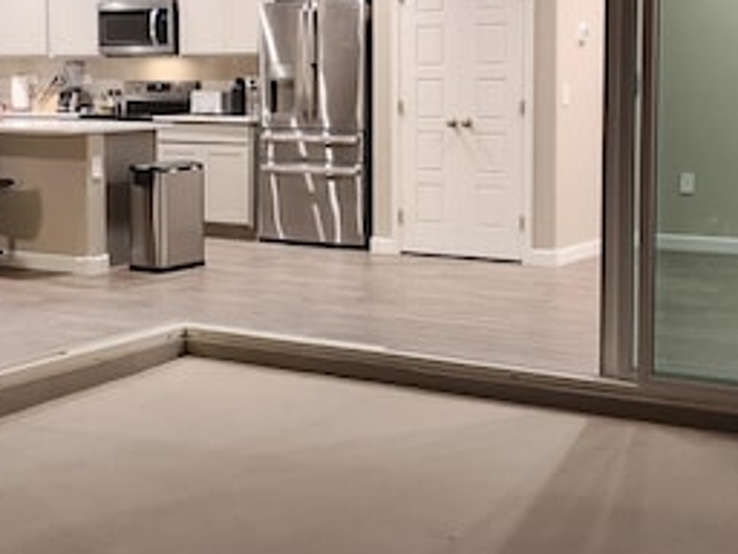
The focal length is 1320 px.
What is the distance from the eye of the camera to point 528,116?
27.0 feet

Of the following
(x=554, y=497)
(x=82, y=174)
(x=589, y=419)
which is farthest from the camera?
(x=82, y=174)

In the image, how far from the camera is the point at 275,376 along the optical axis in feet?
17.7

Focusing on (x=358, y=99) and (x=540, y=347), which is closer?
(x=540, y=347)

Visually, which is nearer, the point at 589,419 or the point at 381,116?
the point at 589,419

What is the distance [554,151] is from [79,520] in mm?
5134

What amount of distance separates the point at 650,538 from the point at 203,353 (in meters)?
2.62

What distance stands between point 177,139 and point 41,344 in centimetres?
422

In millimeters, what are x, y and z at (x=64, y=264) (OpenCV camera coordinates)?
(-1839, -81, 7920)

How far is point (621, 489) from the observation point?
4020 mm

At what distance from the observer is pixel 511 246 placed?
8.36m

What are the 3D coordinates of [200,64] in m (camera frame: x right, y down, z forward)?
(-1.36, -1.70, 10.47)

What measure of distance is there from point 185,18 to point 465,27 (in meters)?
2.61

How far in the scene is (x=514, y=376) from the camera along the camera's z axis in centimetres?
504

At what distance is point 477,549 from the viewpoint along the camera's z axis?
349cm

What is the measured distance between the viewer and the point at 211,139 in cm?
960

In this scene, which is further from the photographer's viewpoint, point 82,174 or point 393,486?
point 82,174

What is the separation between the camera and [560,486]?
4.04 m

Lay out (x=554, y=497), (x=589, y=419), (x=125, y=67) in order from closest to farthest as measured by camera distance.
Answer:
(x=554, y=497), (x=589, y=419), (x=125, y=67)

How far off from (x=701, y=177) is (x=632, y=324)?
0.58 m

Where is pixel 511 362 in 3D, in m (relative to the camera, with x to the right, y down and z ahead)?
(0.57, 0.33, 5.37)

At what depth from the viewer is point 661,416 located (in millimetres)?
4763

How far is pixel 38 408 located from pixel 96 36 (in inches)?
240
